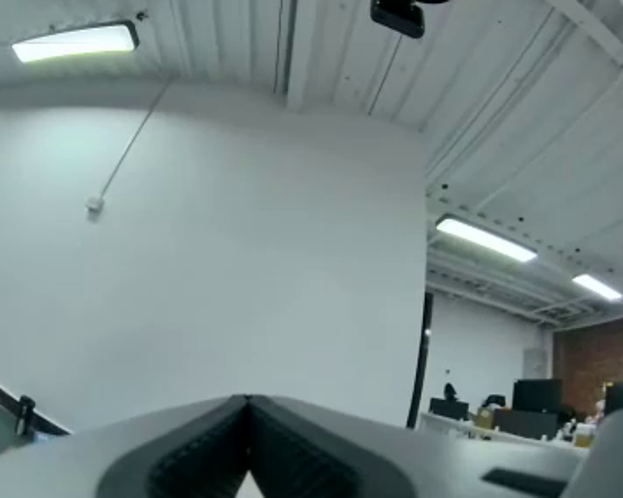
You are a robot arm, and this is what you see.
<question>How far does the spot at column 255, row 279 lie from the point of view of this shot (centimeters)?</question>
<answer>123.1 centimeters from the camera.</answer>
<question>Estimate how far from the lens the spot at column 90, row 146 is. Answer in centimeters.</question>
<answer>About 131.9 centimeters.</answer>
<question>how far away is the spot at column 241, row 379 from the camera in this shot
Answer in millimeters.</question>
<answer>Maybe 1052 millimeters.</answer>
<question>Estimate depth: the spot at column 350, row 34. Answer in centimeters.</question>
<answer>It's 137.3 centimeters away.</answer>
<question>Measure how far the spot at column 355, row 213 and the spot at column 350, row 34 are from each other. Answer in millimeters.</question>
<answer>Around 1074 millimeters, point to point.</answer>
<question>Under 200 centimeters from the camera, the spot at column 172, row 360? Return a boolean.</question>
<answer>True</answer>
